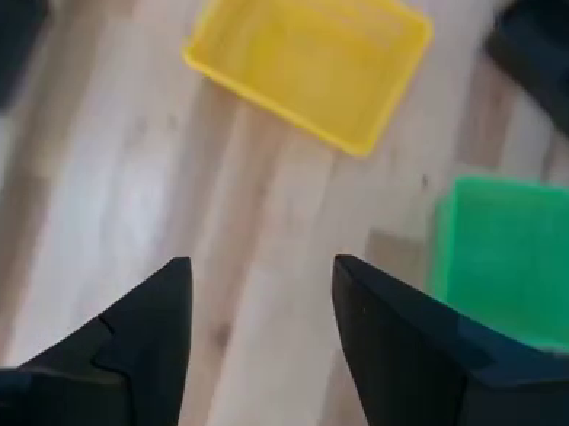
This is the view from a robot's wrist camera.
finger alignment to the yellow basket @ <309, 41>	6.5 cm to the right and 4.3 cm up.
the green basket @ <552, 252> left/right of gripper	Right.
the green basket @ <552, 252> z distance from camera	38.3 cm.
the yellow basket @ <309, 41> depth estimate	39.6 cm.
